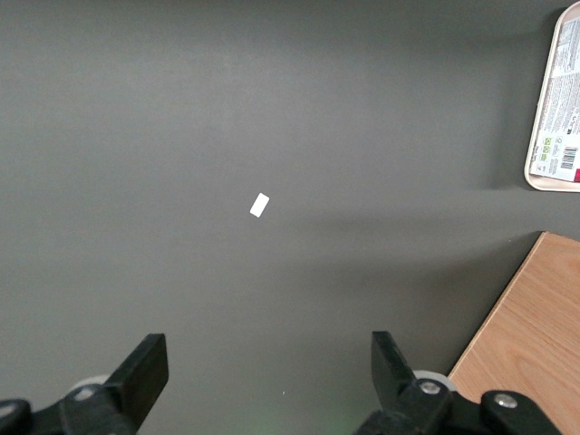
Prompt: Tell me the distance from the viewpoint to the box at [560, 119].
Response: Roughly 18.8 inches.

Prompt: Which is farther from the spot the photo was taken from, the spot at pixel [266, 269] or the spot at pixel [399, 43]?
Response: The spot at pixel [266, 269].

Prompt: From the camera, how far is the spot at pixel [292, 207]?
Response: Roughly 22.1 inches.

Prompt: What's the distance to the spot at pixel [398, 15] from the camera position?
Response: Roughly 19.2 inches.

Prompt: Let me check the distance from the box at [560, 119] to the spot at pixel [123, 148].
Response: Roughly 24.7 inches.

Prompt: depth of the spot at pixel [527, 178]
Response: Roughly 21.0 inches.

